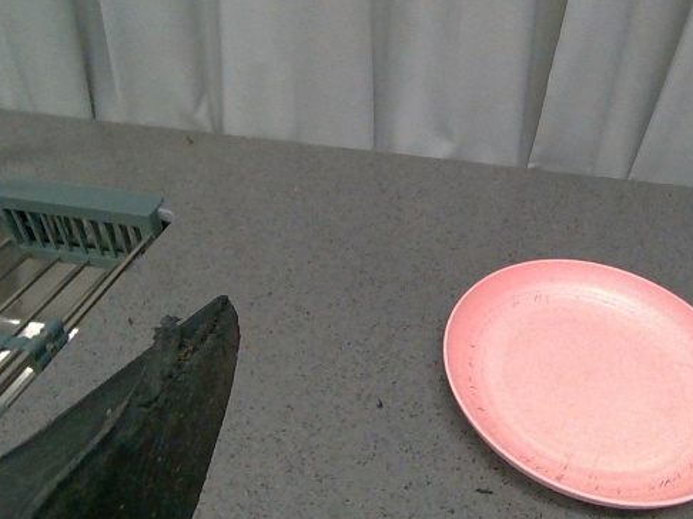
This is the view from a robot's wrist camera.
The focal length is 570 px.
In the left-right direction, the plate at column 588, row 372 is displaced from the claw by 120mm to the right.
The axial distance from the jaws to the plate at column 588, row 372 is 241mm.
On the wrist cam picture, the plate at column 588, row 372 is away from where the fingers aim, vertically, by 263mm down.
